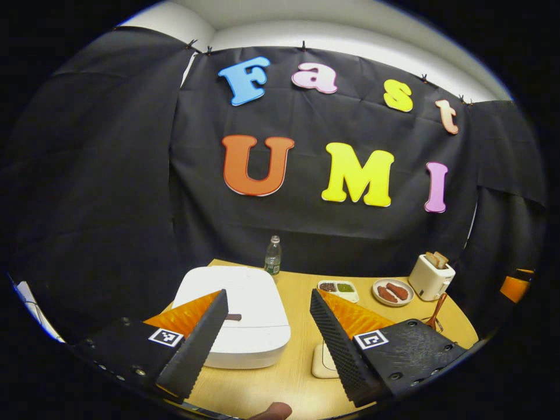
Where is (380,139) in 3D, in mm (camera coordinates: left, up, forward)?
(-439, 349, 675)

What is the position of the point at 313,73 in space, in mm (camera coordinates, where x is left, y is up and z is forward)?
(-154, 711, 621)

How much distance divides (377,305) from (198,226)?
2.690 ft

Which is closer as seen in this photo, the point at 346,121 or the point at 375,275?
the point at 346,121

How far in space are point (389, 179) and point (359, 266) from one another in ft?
1.573

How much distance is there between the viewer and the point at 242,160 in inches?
28.78

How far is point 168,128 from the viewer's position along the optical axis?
63.6 centimetres

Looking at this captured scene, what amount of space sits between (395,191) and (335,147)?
13.70 inches

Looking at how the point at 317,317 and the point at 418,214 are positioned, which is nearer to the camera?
the point at 317,317

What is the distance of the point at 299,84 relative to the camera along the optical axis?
2.106 feet

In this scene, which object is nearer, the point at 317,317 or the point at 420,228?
the point at 317,317

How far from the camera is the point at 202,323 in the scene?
0.273ft

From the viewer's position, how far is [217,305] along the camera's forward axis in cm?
11.4

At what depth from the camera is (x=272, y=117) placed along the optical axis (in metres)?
0.691

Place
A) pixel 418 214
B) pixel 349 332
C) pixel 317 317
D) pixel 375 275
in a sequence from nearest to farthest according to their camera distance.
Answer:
pixel 349 332, pixel 317 317, pixel 418 214, pixel 375 275

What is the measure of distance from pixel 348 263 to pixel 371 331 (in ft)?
2.614

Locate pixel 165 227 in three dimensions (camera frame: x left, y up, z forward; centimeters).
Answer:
(50.6, -8.5, 70.9)

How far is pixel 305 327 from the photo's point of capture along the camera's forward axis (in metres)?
0.423

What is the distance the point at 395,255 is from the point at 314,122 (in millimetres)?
800

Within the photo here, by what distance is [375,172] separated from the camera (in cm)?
70.9

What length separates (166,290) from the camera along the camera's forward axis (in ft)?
2.307

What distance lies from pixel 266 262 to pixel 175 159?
640 mm

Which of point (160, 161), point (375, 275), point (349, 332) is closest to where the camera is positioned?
point (349, 332)
